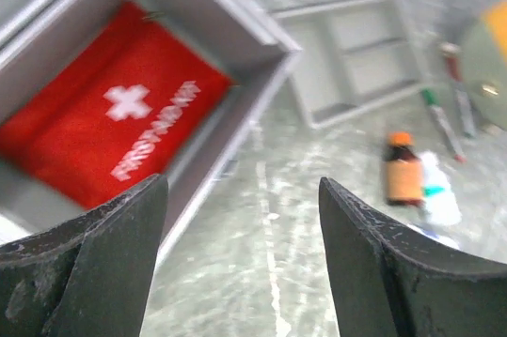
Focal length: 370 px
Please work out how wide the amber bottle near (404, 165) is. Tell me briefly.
The amber bottle near (404, 165): about 4.6 centimetres.
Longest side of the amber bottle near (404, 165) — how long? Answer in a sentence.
I'd guess 9.7 centimetres.
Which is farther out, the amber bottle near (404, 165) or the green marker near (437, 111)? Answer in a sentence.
The farther one is the green marker.
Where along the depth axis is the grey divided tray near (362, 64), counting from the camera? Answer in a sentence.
It's roughly 52.5 centimetres from the lens.
